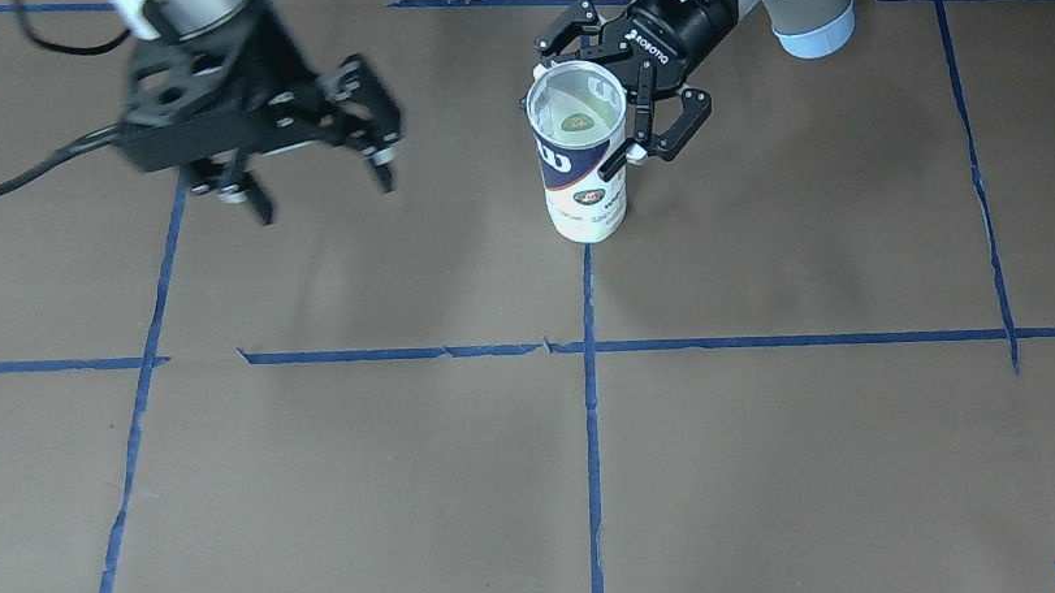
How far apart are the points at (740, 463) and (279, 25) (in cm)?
51.3
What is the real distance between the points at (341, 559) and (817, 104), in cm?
63.4
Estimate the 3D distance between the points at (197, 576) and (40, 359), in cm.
25.2
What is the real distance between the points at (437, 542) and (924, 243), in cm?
53.1
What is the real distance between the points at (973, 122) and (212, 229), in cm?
78.1
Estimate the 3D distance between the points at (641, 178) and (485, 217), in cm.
15.9
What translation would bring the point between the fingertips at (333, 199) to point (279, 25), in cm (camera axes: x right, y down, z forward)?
0.5, -10.2, -10.9
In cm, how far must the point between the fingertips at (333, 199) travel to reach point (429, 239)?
21.7
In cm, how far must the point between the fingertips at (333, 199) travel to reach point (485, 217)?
23.3
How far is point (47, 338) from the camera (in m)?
0.81
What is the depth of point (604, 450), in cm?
79.4
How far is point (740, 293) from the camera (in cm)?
86.0
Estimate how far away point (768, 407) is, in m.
0.82
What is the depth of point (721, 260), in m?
0.88
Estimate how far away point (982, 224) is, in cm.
90.2
